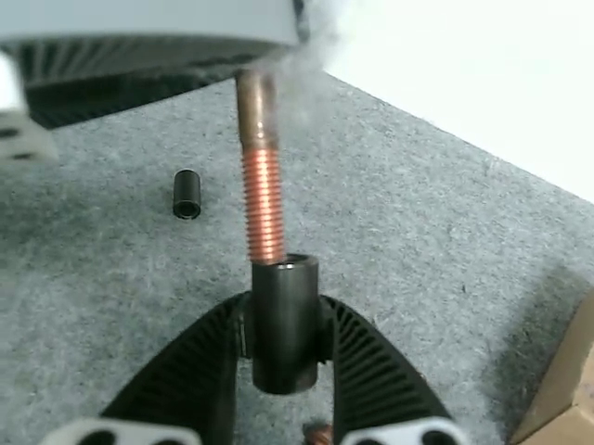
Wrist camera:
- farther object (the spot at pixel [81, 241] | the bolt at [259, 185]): spot at pixel [81, 241]
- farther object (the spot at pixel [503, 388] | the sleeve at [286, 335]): spot at pixel [503, 388]
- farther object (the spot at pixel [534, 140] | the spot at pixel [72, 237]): spot at pixel [534, 140]
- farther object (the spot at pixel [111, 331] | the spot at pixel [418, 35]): spot at pixel [418, 35]
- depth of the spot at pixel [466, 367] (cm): 23.4
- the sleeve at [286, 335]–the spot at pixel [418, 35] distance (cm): 40.3
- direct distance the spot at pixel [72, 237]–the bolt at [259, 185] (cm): 19.0
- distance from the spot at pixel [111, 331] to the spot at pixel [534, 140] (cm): 39.6
